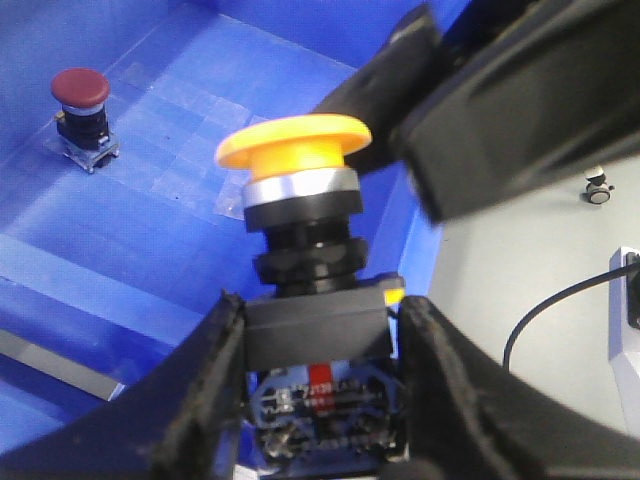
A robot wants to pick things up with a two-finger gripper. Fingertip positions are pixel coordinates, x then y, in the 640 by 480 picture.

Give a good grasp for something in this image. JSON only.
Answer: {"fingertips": [[41, 119], [128, 111]]}

